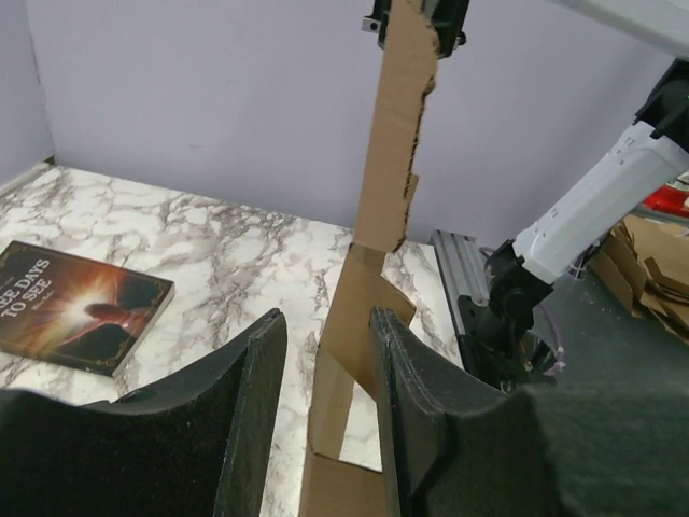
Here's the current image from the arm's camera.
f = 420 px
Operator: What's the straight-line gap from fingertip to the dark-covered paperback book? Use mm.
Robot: approximately 445 millimeters
